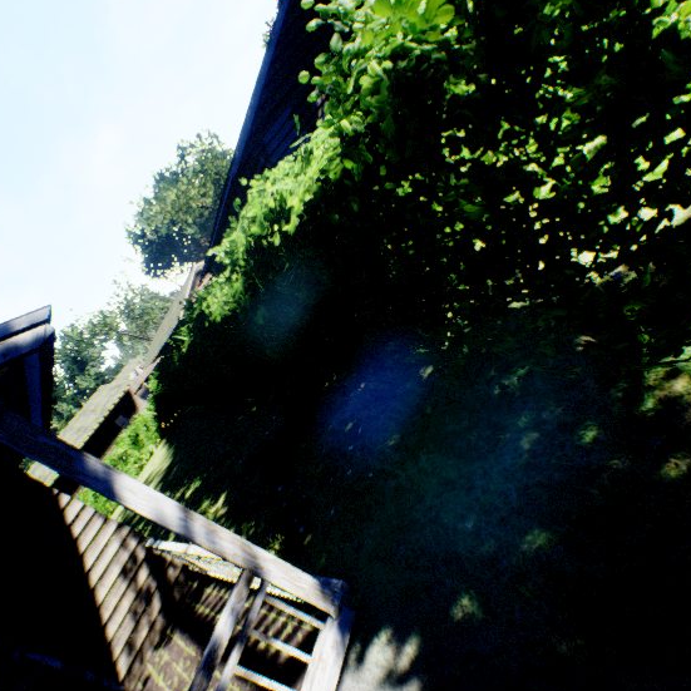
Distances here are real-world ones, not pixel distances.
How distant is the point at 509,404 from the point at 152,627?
7.13m

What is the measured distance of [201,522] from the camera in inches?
130

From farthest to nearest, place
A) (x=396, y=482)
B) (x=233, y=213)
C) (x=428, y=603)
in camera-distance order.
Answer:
(x=233, y=213), (x=396, y=482), (x=428, y=603)

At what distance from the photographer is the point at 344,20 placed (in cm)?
208

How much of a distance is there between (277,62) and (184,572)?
533 inches

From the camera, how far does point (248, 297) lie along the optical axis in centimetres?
479

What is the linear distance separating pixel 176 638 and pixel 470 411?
19.6ft

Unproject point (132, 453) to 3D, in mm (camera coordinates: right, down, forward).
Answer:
(-14001, 7066, 25639)

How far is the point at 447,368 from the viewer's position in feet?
11.9

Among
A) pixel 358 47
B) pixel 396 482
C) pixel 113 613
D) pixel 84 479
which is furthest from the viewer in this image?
pixel 113 613

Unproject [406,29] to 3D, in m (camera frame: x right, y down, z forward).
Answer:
(0.27, -1.40, 1.79)

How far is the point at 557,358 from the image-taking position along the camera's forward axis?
383 cm

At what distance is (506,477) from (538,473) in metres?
0.29

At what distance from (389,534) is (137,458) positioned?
1047 inches

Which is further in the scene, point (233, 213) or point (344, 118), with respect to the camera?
point (233, 213)

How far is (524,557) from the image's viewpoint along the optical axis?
292cm

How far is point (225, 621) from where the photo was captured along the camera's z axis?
10.5 feet

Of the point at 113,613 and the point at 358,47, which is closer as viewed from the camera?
the point at 358,47

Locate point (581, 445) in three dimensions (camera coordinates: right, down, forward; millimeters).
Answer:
(1762, 751, 3108)

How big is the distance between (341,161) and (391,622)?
145 inches

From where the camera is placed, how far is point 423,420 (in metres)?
4.78

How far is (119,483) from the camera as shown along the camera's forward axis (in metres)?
3.05

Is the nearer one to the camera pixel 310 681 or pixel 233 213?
pixel 310 681
